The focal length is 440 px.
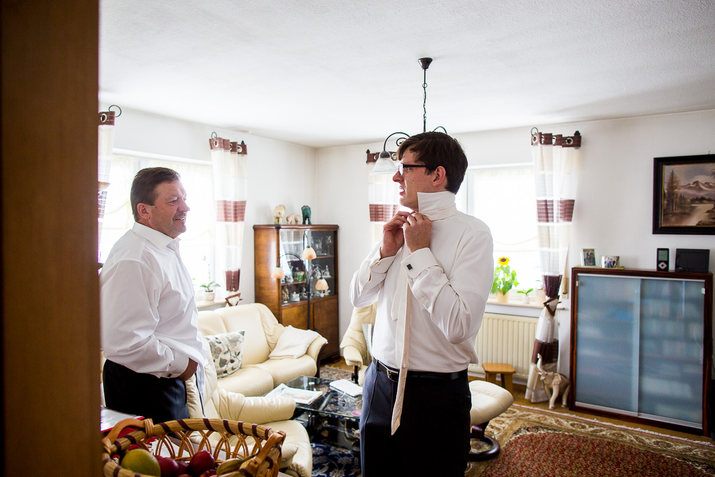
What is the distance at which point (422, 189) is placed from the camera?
1.41m

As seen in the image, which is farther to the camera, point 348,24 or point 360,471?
point 360,471

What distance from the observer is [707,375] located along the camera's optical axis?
11.3 ft

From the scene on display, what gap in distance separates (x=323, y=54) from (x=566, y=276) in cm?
313

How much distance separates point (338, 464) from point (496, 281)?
8.24ft

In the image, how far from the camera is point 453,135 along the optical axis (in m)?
4.92

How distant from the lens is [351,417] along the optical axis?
107 inches

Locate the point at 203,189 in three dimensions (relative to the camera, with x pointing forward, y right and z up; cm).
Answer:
(447, -158, 50)

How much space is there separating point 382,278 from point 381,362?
0.27 m

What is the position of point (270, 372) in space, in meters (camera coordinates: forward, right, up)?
(3.76, -0.75, -1.16)

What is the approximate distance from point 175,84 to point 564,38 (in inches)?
97.2

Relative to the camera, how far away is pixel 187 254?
437 centimetres

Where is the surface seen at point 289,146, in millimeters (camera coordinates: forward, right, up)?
(5395, -846, 1141)

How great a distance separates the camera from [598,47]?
2.39 m

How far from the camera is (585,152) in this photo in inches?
163

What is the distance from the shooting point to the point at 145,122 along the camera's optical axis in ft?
12.6

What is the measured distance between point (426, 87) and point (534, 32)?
3.29 ft

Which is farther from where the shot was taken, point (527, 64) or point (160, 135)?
point (160, 135)

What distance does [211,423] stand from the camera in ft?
3.36

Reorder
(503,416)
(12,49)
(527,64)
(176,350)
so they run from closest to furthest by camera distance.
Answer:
(12,49), (176,350), (527,64), (503,416)

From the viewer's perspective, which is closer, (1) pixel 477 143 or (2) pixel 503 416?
(2) pixel 503 416

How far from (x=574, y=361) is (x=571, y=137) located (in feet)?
6.79

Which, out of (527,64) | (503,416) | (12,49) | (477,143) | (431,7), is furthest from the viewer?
(477,143)
